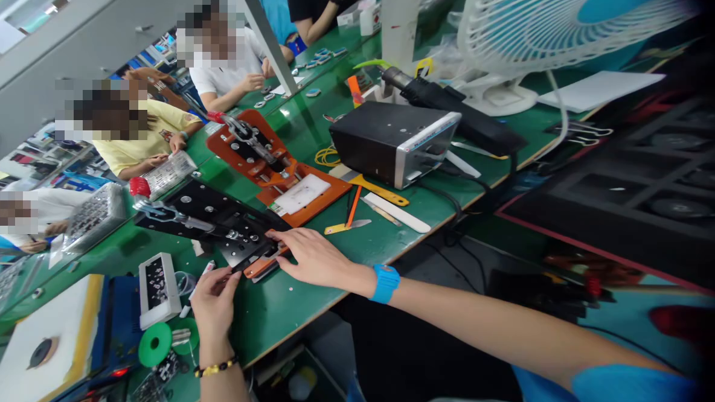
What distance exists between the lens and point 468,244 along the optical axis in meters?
1.078

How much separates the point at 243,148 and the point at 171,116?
2.891 feet

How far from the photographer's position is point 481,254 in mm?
1090

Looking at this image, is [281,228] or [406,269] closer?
[281,228]

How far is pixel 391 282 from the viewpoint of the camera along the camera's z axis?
280 mm

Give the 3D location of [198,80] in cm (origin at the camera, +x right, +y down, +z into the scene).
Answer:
(-71.4, -76.7, 70.4)

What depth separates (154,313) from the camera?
25.7cm

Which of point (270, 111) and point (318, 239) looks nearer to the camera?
point (318, 239)

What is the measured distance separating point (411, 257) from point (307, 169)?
2.752ft

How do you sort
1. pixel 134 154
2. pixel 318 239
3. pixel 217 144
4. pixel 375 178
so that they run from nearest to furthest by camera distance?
pixel 217 144 < pixel 318 239 < pixel 375 178 < pixel 134 154

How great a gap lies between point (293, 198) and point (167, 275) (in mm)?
388

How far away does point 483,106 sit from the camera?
1.579 ft

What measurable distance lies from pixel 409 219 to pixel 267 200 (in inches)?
11.43

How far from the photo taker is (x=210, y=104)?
70.9cm

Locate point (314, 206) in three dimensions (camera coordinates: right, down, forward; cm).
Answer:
(-8.5, 1.6, 39.0)

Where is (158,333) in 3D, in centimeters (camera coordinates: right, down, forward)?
(-32.2, 30.6, 21.4)

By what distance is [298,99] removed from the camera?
28.73 inches

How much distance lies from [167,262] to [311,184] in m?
0.453

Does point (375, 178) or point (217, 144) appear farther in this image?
point (375, 178)

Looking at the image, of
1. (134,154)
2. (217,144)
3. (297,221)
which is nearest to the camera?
(217,144)

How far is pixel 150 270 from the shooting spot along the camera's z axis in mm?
336

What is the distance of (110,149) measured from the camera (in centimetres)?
52.5

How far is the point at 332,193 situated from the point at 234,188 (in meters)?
0.531
